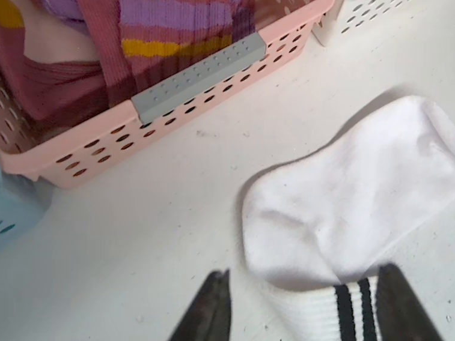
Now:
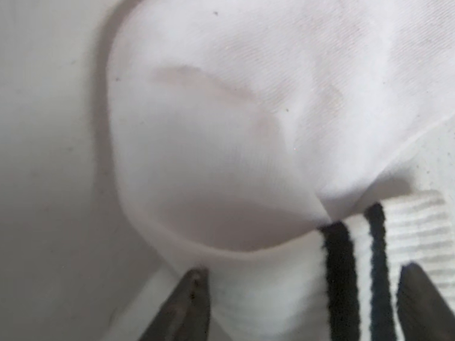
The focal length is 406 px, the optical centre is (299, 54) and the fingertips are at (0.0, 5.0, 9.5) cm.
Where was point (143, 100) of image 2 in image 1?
[256, 226]
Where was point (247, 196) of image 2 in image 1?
[303, 272]
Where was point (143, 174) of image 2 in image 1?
[258, 260]
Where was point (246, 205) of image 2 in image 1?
[302, 277]
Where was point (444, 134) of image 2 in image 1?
[410, 243]
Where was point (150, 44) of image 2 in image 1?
[258, 201]
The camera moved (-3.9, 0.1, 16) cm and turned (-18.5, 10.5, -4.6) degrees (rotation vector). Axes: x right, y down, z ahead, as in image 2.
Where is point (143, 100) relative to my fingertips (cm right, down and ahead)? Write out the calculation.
Match in image 1: (256, 226)
Lens distortion: small
With the camera's turn undone = (256, 226) rotated by (18.5, -10.5, 4.6) degrees = (176, 82)
Disparity in x = 176 - 143 = 33 px
Pixels from centre = 176 - 299 = -123 px
Depth = (focal length * move right - pixels from centre * move ahead) / disparity = (406 * (-3.9) - (-123) * 16) / 33 = (-1583.4 - (-1968)) / 33 = 384.6 / 33 = 11.7 cm
Right of the camera = (x - centre x) * depth / focal length = (143 - 299) * 11.7 / 406 = -4.5 cm
Down from the camera = (y - centre y) * depth / focal length = (100 - 54) * 11.7 / 406 = 1.3 cm
Offset = (right, down, depth) - fingertips = (-4.5, 1.3, 11.7) - (0.0, 5.0, 9.5) = (-4.5, -3.7, 2.2) cm
Between the fingers? no
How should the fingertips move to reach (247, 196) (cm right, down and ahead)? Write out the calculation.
Match in image 1: (303, 272)
Lens distortion: small, but non-square pixels can throw off triangulation
Depth by eye ≈ 11.1 cm
Right of the camera ≈ -1.4 cm
Down from the camera ≈ 3.7 cm
Offset = (right, down, depth) - fingertips = (-1.4, 3.7, 11.1) - (0.0, 5.0, 9.5) = (-1.4, -1.3, 1.6) cm
Between the fingers? no
